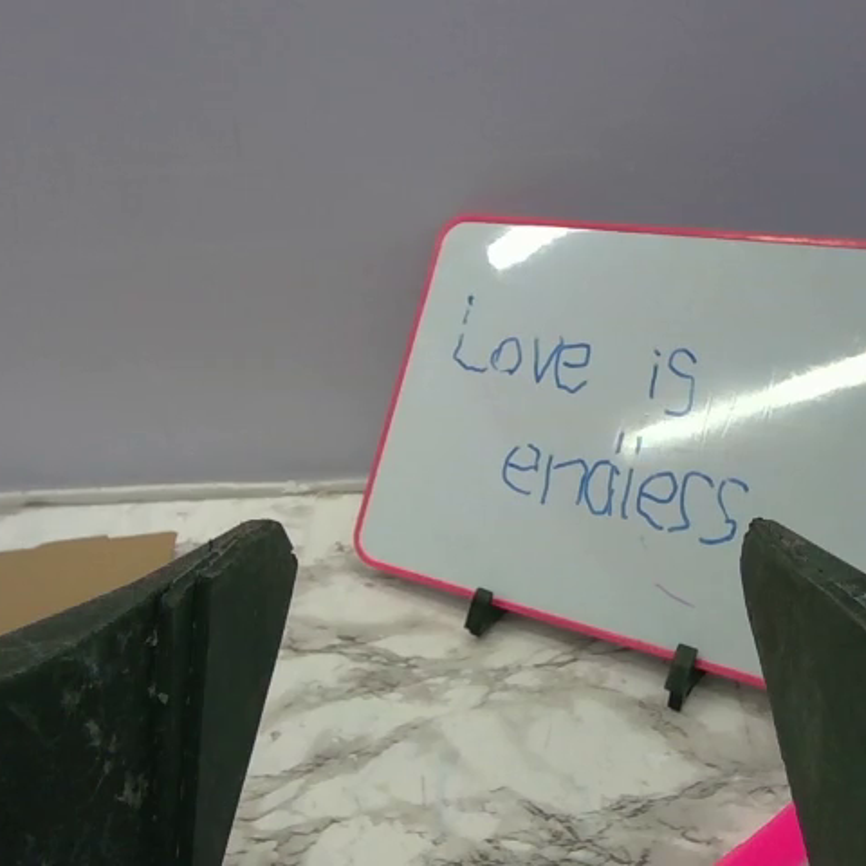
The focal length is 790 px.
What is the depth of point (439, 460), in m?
0.617
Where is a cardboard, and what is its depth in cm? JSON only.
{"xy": [17, 587], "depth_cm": 64.5}
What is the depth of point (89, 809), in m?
0.083
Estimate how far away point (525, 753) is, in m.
0.485
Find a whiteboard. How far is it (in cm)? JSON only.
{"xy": [666, 383], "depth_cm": 55.7}
